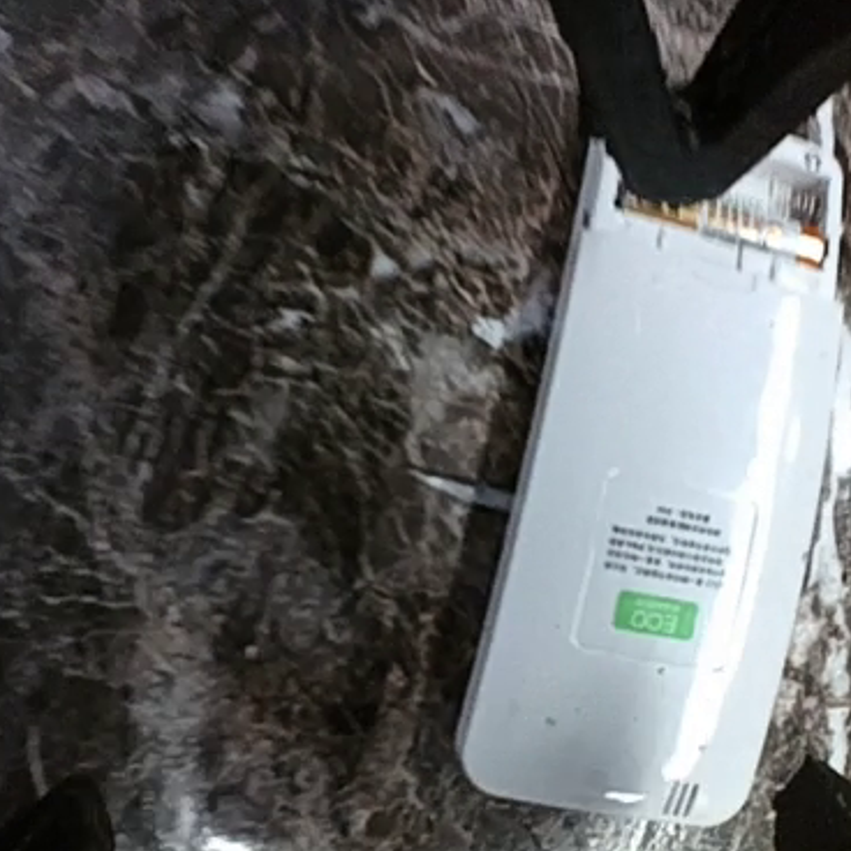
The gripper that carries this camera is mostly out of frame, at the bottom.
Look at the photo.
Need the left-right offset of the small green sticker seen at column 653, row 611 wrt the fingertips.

3.6 cm to the right

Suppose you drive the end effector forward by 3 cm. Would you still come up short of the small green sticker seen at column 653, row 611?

yes

